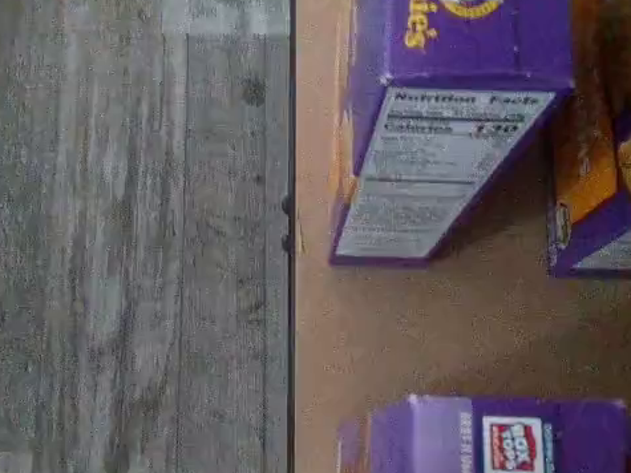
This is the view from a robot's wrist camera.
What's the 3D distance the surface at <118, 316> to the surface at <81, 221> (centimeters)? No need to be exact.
6 cm
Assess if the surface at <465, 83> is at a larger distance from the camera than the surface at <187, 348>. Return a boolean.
false
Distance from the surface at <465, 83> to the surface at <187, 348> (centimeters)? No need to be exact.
29 cm
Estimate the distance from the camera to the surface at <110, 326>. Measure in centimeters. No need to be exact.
44 cm
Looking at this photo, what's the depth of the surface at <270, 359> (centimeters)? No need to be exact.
44 cm
